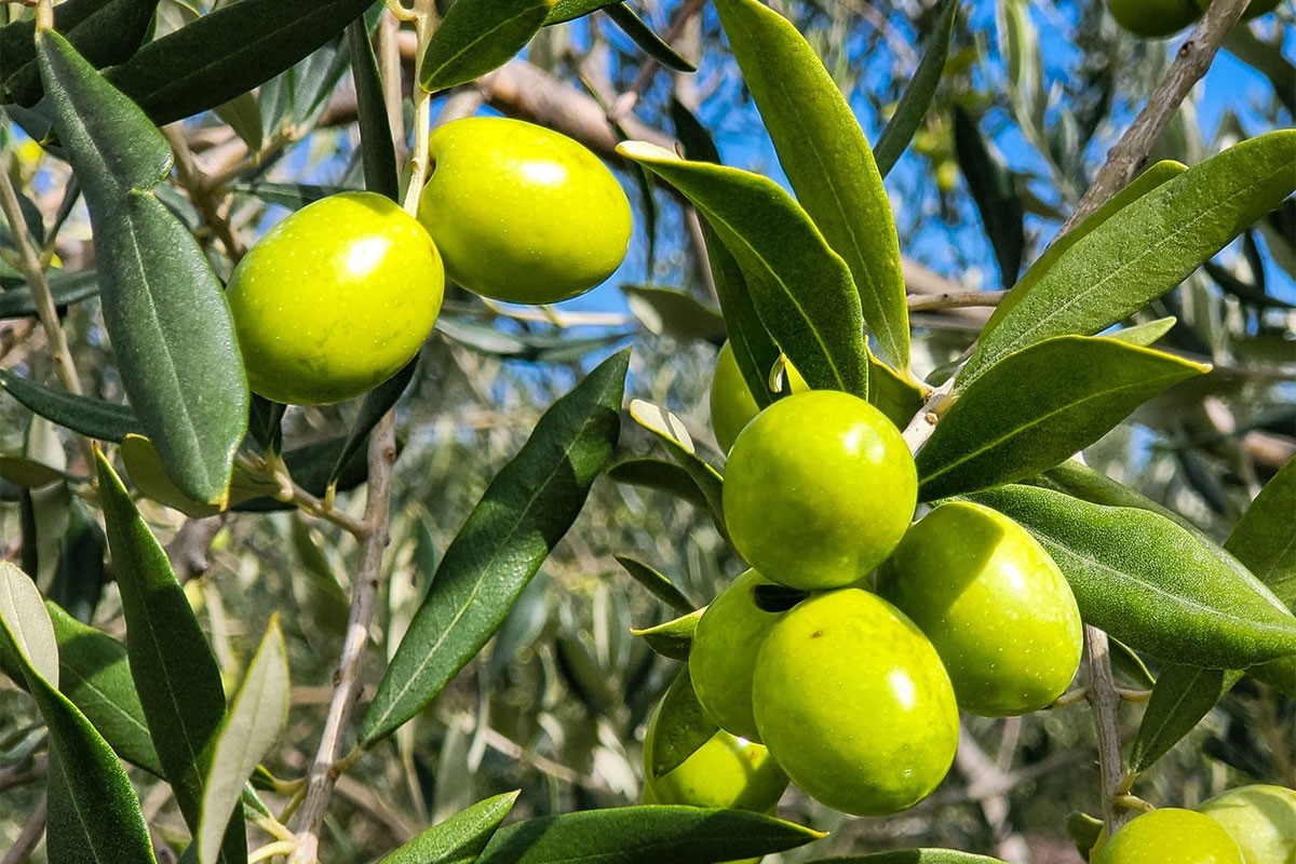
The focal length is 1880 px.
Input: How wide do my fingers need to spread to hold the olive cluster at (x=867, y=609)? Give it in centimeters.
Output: 3.9 centimeters.
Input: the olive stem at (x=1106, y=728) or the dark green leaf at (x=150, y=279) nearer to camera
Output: The dark green leaf.
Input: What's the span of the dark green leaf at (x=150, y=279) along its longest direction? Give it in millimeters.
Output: 52 millimeters.
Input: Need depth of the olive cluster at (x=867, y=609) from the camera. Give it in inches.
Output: 8.0 inches.
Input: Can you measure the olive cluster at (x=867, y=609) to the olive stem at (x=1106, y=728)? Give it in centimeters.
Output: 5.9 centimeters.
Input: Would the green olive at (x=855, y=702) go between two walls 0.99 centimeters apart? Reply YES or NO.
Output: NO.
